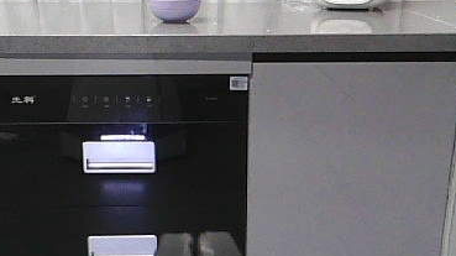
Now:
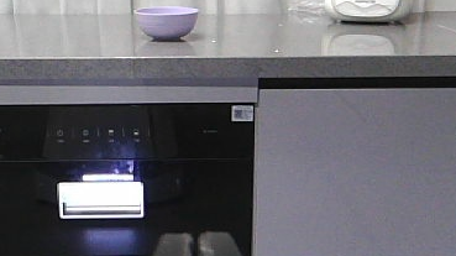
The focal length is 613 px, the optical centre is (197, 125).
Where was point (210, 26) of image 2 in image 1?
[212, 12]
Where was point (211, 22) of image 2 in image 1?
[213, 9]
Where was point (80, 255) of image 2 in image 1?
[101, 205]
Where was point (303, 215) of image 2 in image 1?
[290, 171]
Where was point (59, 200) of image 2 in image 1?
[84, 157]
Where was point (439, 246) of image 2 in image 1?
[406, 198]
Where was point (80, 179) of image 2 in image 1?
[100, 139]
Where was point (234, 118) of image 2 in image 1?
[231, 87]
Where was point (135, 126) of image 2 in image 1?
[148, 94]
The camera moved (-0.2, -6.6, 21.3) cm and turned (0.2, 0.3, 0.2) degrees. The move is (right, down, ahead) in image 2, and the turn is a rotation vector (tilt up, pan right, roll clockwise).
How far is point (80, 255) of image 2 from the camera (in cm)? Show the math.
In image 1: (101, 205)
Lens distortion: small
Without the rotation = (101, 205) rotated by (-0.2, -0.3, -0.2) degrees = (98, 208)
Shift in y = 208 - 255 = -47 px
Pixels from centre = 208 - 125 = 83 px
Depth = (focal length × move down - pixels from centre × move ahead) / shift = (613 × (-6.6) - 83 × 21.3) / (-47) = (-4045.8 - 1767.9) / (-47) = -5813.7 / (-47) = 123.7 cm
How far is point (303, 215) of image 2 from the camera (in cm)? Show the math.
In image 1: (290, 171)
Lens distortion: small
Without the rotation = (290, 171) rotated by (-0.2, -0.3, -0.2) degrees = (287, 173)
Shift in y = 173 - 215 = -42 px
Pixels from centre = 173 - 125 = 48 px
Depth = (focal length × move down - pixels from centre × move ahead) / shift = (613 × (-6.6) - 48 × 21.3) / (-42) = (-4045.8 - 1022.4) / (-42) = -5068.2 / (-42) = 120.7 cm
